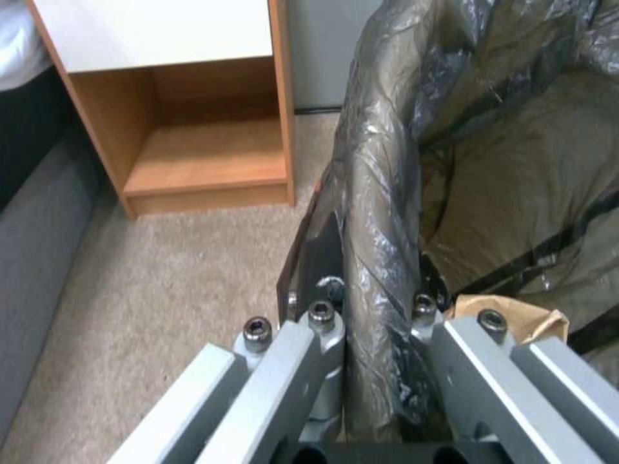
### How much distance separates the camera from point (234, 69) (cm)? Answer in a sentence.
Point (234, 69) sits 84.3 cm from the camera.

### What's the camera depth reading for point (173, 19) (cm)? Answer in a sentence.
By my estimate, point (173, 19) is 48.3 cm from the camera.

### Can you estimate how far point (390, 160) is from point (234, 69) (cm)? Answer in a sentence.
Measured point to point, point (234, 69) and point (390, 160) are 82.8 cm apart.

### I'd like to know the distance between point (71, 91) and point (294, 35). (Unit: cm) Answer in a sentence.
Measured in 3D, the distance from point (71, 91) to point (294, 35) is 49.3 cm.

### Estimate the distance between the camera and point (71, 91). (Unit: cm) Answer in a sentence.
The depth at point (71, 91) is 54.7 cm.

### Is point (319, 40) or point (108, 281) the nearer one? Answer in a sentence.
In the comparison between point (319, 40) and point (108, 281), the closer to the camera is point (108, 281).

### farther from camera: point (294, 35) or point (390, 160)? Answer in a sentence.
For point (294, 35) versus point (390, 160), the deeper object is point (294, 35).

